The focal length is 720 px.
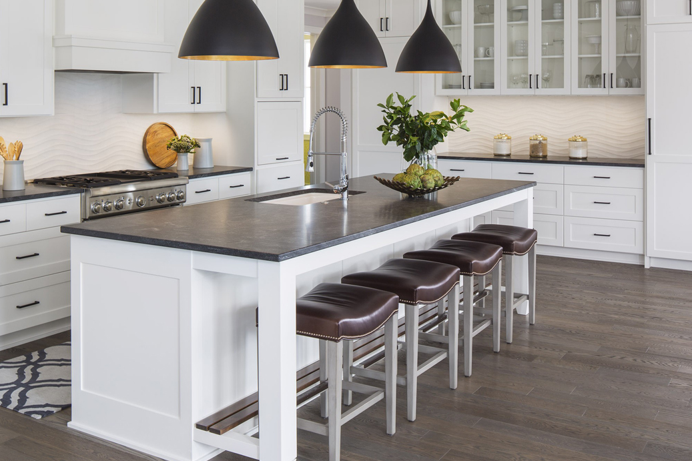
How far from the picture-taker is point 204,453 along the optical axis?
287cm

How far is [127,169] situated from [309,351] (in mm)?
2747

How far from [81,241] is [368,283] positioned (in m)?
1.26

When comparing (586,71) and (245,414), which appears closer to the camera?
(245,414)

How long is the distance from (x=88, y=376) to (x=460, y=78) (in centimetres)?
523

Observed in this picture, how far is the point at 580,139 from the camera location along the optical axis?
6.87m

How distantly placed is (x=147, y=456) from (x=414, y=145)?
227cm

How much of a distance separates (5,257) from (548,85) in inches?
197

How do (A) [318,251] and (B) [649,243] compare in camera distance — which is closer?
(A) [318,251]

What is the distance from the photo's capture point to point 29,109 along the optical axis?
4.44 m

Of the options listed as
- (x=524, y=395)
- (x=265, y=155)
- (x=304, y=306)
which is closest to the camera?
(x=304, y=306)

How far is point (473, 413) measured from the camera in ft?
11.0

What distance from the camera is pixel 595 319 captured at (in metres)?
4.82

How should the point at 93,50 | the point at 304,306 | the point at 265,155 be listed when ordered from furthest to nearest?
the point at 265,155 > the point at 93,50 > the point at 304,306

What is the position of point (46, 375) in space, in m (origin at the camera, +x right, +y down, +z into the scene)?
(-1.56, 0.75, 3.78)

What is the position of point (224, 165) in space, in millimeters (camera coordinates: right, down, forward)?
(-1038, -559, 6177)

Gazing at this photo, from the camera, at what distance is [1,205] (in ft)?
13.4

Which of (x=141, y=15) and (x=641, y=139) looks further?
(x=641, y=139)

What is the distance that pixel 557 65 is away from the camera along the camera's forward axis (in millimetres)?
6828

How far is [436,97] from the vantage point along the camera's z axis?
7421mm

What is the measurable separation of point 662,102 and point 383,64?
3241 millimetres

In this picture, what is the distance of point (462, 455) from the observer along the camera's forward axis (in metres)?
2.92

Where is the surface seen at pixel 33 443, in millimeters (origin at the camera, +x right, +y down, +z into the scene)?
(-1301, 887, 3025)
